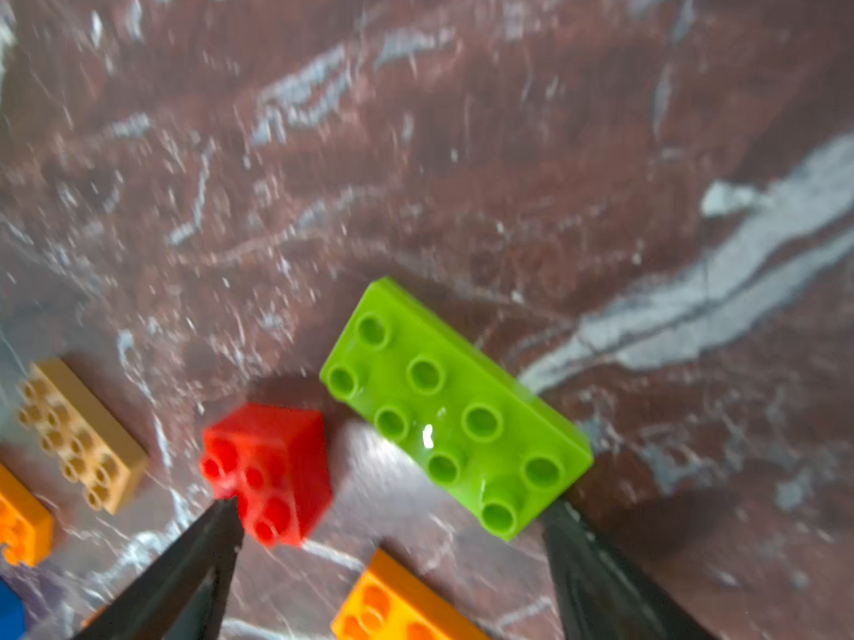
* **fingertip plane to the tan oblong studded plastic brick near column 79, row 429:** 5.5 cm.
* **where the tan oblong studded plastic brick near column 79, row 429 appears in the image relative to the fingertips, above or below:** Above.
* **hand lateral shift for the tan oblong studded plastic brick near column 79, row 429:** 13.3 cm to the left.
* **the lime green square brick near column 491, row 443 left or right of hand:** Right.
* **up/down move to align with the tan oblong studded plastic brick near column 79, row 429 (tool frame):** 2.6 cm down.
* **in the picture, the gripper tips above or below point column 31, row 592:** Above.
